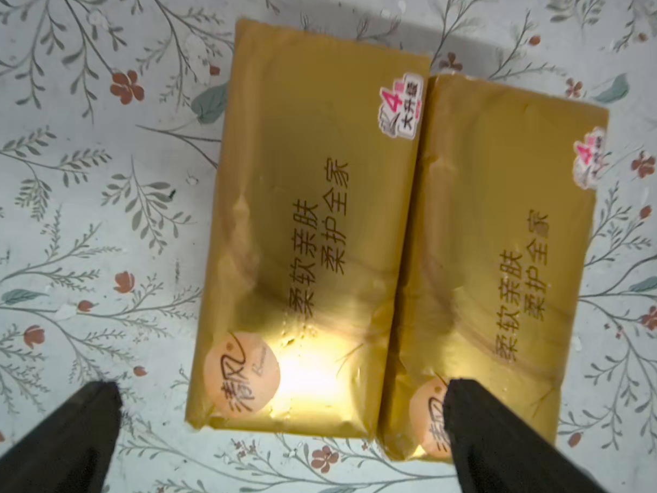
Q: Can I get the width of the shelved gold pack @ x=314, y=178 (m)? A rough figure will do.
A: ~0.08 m.
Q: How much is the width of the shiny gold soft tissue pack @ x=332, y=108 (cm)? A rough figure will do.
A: ~15 cm.
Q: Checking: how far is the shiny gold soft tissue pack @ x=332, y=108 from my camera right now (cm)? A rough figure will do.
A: ~14 cm.
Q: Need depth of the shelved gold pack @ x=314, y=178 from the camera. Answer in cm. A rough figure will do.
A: ~14 cm.
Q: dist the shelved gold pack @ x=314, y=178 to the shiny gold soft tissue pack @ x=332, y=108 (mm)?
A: ~26 mm.
